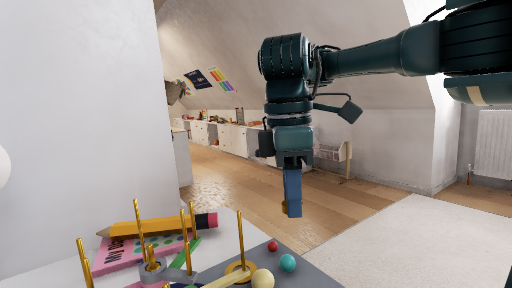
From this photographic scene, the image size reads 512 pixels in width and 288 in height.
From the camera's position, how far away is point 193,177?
327.3 centimetres

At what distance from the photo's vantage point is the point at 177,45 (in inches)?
169.68

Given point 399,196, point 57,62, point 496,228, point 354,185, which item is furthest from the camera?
point 354,185

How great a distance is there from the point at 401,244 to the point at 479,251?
1.335 feet

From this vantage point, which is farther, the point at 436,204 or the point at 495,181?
the point at 495,181

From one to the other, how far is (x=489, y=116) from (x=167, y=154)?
2.73m

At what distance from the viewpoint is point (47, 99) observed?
0.60 m

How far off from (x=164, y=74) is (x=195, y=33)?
2862 mm

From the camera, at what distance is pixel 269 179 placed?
297.4cm

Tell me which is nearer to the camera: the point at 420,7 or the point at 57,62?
the point at 57,62

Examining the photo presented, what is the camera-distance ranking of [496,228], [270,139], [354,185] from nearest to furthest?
1. [270,139]
2. [496,228]
3. [354,185]

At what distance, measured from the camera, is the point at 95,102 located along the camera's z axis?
0.65 meters

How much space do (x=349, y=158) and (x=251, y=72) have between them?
1.78 metres

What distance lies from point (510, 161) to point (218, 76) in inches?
149.01

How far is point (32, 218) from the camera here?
0.61m

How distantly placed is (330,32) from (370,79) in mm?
568

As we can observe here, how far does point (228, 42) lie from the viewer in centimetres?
324.1

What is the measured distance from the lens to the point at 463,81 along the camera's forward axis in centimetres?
30.9

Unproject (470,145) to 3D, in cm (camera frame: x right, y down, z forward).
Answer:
(208.5, 1.5, 237.5)

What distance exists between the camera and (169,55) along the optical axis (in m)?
4.91

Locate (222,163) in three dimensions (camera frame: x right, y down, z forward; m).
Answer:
(-0.533, 0.310, 3.886)

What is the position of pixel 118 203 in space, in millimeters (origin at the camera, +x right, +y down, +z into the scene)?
(-401, 173, 712)

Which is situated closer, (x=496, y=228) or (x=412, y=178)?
(x=496, y=228)
